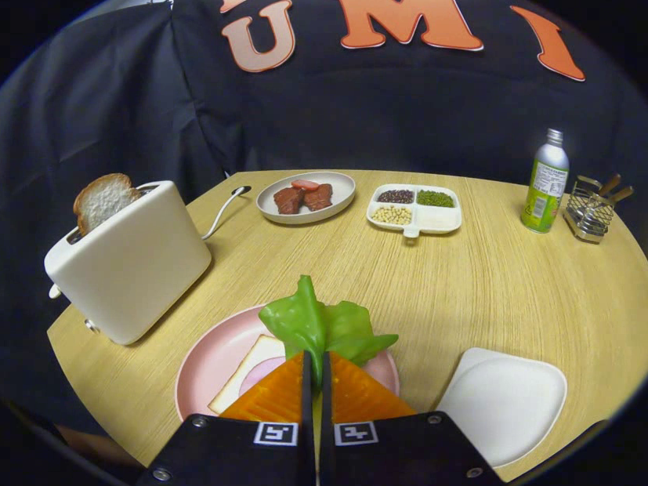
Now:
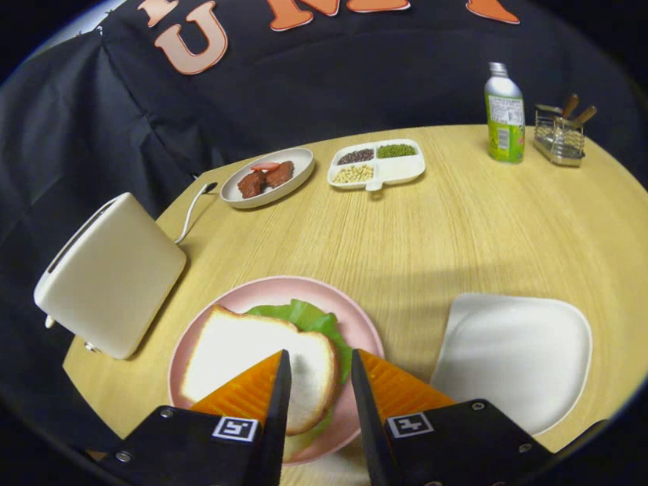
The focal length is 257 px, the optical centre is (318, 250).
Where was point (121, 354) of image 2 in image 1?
[122, 340]
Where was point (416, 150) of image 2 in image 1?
[454, 203]
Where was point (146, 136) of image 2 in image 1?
[190, 122]
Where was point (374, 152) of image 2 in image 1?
[414, 195]
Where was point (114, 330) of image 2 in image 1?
[124, 317]
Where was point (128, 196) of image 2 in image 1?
[171, 184]
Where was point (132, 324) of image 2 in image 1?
[143, 314]
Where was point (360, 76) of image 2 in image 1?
[417, 114]
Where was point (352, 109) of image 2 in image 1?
[400, 144]
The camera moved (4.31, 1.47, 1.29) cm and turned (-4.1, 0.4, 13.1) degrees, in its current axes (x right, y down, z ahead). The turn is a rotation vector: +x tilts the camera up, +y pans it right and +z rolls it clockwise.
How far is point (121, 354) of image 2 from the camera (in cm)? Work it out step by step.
In image 1: (122, 340)
Lens distortion: too large to triangulate
Depth by eye: about 24.2 cm
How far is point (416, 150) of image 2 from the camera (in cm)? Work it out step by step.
In image 1: (454, 203)
Lens distortion: too large to triangulate
Depth by eye: about 38.7 cm
